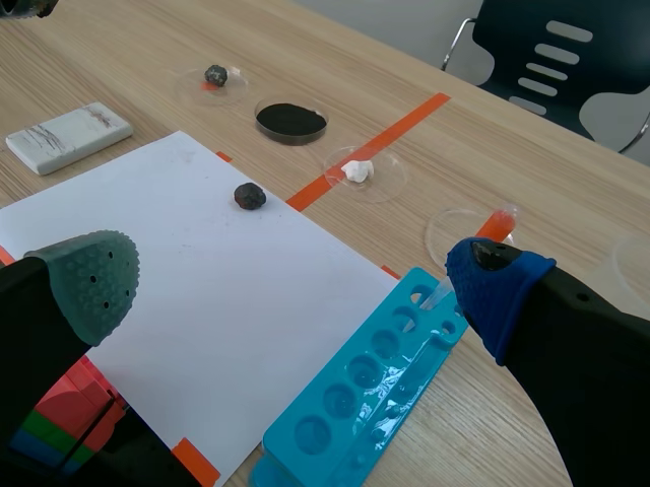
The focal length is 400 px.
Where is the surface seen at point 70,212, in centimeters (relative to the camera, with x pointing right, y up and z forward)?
(-23.5, 2.6, 35.4)

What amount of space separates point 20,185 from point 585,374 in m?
0.456

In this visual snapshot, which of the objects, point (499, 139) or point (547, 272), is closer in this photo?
point (547, 272)

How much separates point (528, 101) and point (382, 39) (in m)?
0.568

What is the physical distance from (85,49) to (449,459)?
63.8cm

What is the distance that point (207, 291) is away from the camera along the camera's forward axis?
0.320 meters

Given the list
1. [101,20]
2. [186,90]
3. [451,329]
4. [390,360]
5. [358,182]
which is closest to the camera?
[390,360]

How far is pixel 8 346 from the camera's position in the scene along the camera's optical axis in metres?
0.074

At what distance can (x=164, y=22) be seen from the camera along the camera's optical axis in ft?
1.989

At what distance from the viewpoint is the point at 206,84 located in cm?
51.1

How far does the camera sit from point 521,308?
8.8 cm

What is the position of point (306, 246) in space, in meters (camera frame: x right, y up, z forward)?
(-0.023, -0.004, 0.363)

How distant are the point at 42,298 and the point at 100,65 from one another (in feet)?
1.805

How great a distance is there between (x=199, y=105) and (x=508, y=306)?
1.558ft

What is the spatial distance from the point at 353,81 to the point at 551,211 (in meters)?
0.313

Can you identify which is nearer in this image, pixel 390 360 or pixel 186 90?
pixel 390 360

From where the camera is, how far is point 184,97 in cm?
48.7

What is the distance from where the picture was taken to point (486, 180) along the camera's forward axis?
1.502ft

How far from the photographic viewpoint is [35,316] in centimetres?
7.9

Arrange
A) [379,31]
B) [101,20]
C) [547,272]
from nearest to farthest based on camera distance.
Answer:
[547,272] → [101,20] → [379,31]

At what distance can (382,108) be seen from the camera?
527 millimetres

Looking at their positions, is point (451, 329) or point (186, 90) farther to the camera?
point (186, 90)

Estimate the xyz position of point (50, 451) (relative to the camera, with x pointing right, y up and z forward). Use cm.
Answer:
(-15.5, -11.7, 21.6)
